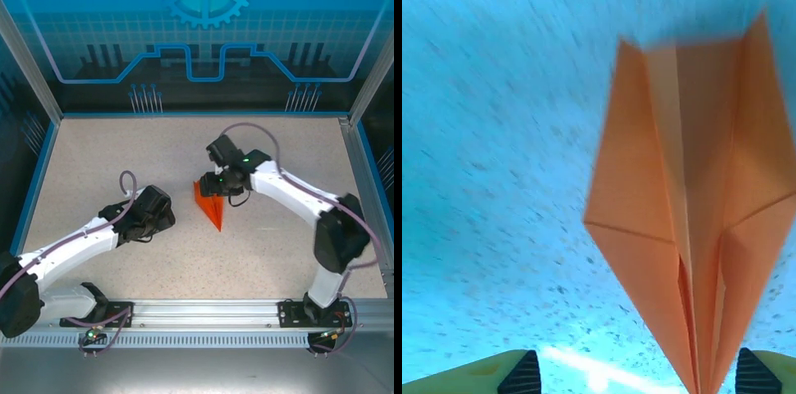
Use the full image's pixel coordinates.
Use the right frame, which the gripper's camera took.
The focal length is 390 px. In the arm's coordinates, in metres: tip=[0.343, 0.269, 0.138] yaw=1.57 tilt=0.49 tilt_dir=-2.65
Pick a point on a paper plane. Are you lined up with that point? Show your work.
Paper plane: at (696, 211)
Where the gripper would land: (687, 292)
Offset right in the picture ≈ 0.004 m
Offset up in the picture ≈ 0.038 m
Picture right, in the arm's axes = (cos(yaw), sin(yaw)) = (cos(1.57), sin(1.57)) = (0.001, 1.000)
Picture up, in the arm's axes = (-sin(yaw), cos(yaw)) = (-1.000, 0.001)
Move = offset right × picture right + offset up × picture up = 0.004 × (0.001, 1.000) + 0.038 × (-1.000, 0.001) = (-0.038, 0.004) m
Goal = tip + move = (0.343, 0.269) + (-0.038, 0.004) = (0.305, 0.273) m
Distance to move = √((-0.038)² + 0.004²) = 0.038 m
Lined up (within 0.02 m)? 0.038 ≥ 0.02, so no
